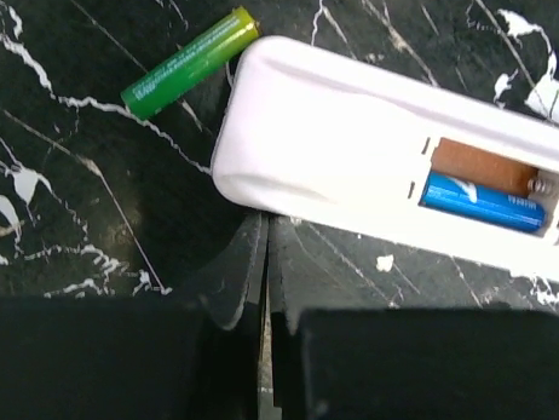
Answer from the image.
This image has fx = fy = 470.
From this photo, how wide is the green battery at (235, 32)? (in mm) Close to 10 millimeters.
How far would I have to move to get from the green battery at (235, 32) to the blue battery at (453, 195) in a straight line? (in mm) About 80 millimeters.
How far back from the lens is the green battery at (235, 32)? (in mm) It's 131 millimeters away.
